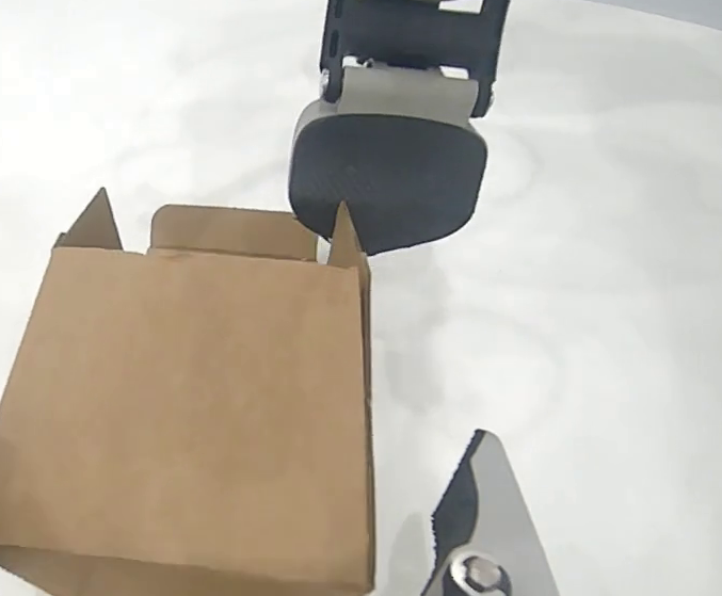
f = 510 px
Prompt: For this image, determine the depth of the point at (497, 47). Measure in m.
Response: approximately 0.173 m

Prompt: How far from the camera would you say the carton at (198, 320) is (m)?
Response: approximately 0.115 m

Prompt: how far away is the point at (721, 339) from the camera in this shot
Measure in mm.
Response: approximately 271 mm

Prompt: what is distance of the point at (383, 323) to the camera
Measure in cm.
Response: approximately 23.8 cm

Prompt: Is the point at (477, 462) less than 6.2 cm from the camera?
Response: nope

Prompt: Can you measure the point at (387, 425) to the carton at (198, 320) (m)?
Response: approximately 0.110 m

